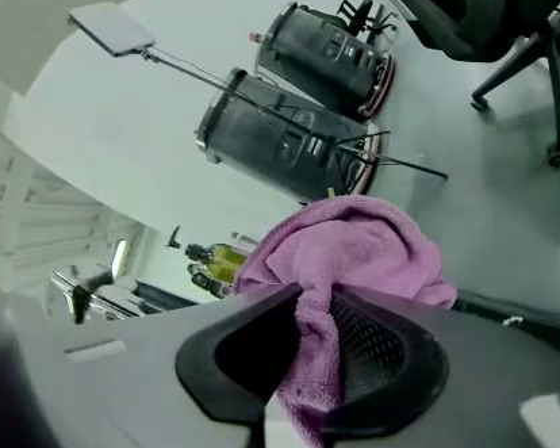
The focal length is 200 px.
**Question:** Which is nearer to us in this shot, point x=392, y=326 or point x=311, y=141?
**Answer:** point x=392, y=326

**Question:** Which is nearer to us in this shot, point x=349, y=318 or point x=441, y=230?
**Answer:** point x=349, y=318

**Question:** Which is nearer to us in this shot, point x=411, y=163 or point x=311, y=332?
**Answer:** point x=311, y=332

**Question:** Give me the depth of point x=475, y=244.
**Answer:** 46.2 cm

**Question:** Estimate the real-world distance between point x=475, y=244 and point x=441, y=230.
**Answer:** 14.2 cm

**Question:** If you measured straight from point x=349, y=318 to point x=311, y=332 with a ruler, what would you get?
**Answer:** 2.4 cm

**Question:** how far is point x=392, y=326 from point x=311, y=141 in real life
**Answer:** 112.3 cm

